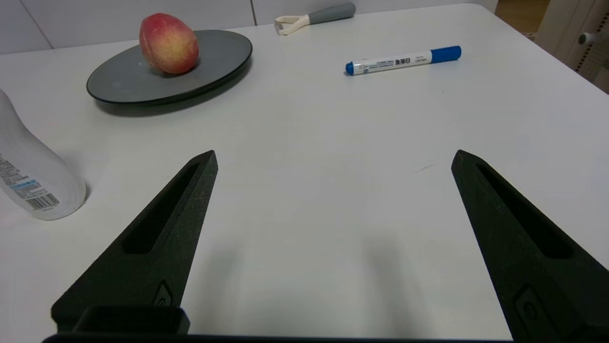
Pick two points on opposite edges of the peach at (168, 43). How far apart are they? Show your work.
Physical size ~ 7.5 cm
Edges: (140, 43), (198, 43)
Size in pixels = 198 - 140 = 58 px
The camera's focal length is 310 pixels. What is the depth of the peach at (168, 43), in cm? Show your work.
Distance = focal length * physical size / size in pixels = 310 * 7.5 / 58 = 40.1 cm
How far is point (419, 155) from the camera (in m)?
0.298
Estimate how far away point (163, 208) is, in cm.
10.5
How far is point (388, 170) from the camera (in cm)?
28.7
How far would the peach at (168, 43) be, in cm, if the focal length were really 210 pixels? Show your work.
Distance = focal length * physical size / size in pixels = 210 * 7.5 / 58 = 27.2 cm
